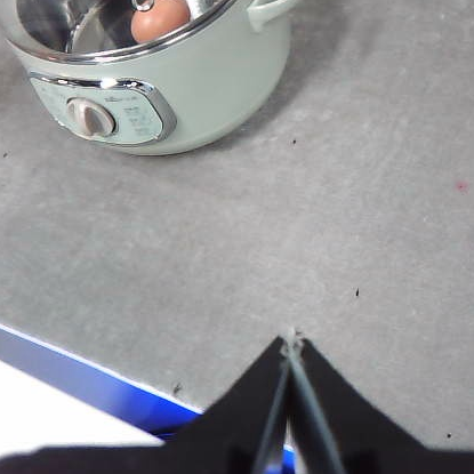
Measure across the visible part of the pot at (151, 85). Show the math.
Real size ≈ 22.1 cm
Edges: (22, 66), (284, 66)
Apparent size = 284 − 22 = 262 px
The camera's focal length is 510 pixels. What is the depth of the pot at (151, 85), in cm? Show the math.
Depth = focal length × real size ÷ apparent size = 510 × 22.1 ÷ 262 = 43.0 cm
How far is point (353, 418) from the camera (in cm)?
8.9
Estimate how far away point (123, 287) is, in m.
0.445
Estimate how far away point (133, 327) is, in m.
0.428
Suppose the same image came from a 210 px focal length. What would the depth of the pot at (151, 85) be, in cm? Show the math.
Depth = focal length × real size ÷ apparent size = 210 × 22.1 ÷ 262 = 17.7 cm
